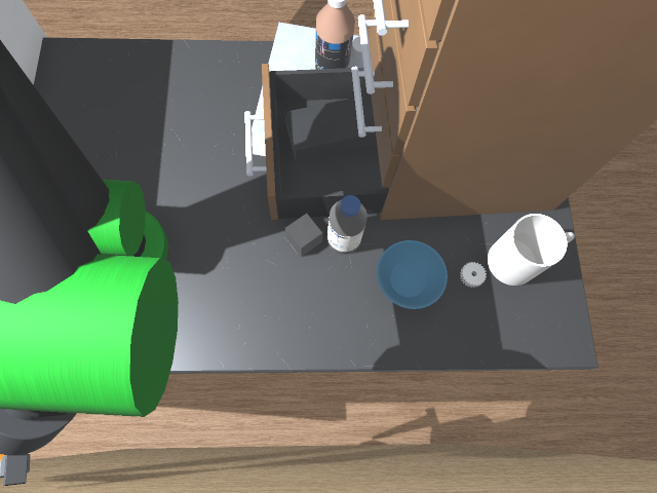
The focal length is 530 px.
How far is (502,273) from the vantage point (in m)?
0.879

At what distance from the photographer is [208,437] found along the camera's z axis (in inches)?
63.19

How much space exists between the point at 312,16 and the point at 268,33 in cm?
19.5

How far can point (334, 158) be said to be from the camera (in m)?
0.958

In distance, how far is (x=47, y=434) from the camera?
17.42 inches

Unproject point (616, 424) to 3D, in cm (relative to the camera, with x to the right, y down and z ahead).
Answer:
(90.8, 56.2, 166.6)

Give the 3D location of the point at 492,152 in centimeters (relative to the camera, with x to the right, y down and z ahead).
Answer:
(22.4, -12.9, 72.3)

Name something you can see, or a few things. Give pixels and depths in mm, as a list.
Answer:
- mug (532, 244): 909 mm
- block (304, 234): 870 mm
- box (329, 128): 925 mm
- gear (470, 277): 891 mm

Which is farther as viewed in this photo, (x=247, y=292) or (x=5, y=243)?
(x=247, y=292)

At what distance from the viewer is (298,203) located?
865mm

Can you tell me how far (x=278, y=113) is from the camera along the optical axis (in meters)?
0.984

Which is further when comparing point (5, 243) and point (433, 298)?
point (433, 298)

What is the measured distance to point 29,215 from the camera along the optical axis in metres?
0.317

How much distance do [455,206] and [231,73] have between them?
0.498 m

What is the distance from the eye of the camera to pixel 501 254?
853 millimetres

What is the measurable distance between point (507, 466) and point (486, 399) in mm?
1049

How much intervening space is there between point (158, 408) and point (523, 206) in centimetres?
124.8

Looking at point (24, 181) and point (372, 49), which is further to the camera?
point (372, 49)
